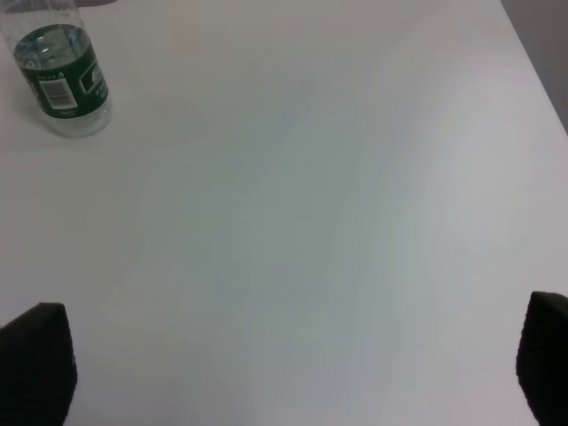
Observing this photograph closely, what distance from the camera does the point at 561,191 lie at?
40.1 centimetres

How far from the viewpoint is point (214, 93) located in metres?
0.481

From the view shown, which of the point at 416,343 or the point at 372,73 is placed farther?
the point at 372,73

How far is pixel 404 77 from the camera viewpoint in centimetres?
48.6

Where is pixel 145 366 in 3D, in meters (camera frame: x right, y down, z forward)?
(-0.083, 0.091, 0.326)

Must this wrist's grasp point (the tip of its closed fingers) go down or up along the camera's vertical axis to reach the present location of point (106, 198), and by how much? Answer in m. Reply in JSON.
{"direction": "up", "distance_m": 0.044}

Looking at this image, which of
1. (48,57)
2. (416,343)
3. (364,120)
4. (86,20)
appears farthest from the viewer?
(86,20)

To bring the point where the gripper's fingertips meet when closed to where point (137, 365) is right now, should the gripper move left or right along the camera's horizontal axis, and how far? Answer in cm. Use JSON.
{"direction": "left", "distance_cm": 9.3}

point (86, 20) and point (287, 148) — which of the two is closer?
point (287, 148)

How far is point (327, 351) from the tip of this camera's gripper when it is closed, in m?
0.217

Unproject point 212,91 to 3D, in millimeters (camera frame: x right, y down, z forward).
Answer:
(-63, -112, 483)

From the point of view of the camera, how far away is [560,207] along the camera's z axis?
392 millimetres

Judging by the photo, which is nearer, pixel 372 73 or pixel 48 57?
pixel 48 57

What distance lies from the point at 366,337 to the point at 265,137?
0.629 ft

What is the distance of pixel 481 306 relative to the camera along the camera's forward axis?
0.345 meters

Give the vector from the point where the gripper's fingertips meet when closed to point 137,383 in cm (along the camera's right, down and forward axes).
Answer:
(-9.1, 6.9, 20.1)

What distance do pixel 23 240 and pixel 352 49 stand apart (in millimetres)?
333

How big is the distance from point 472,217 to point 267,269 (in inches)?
6.03

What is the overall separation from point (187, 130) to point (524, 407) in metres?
0.318

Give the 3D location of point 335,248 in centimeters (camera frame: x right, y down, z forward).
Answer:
(3.7, 2.3, 37.5)

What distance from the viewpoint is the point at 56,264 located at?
0.374 meters

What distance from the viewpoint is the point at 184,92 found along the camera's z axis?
483mm

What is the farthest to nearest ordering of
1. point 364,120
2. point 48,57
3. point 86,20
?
point 86,20 > point 364,120 > point 48,57

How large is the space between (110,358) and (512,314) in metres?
0.252

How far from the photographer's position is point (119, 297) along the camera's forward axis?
35.6cm

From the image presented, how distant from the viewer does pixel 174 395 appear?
31.5 centimetres

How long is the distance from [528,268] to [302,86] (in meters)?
0.244
